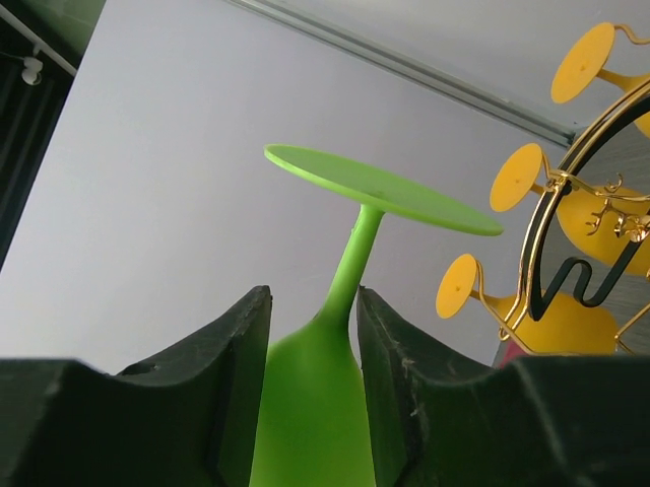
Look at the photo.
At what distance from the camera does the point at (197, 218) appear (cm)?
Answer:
76.5 centimeters.
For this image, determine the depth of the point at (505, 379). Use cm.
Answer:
3.8 centimeters.
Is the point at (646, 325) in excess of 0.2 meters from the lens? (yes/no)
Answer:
Yes.
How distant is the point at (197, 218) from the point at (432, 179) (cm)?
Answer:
47.3 centimeters.
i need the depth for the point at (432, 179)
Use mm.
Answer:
812 millimeters.
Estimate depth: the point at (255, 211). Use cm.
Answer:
77.5 centimeters.
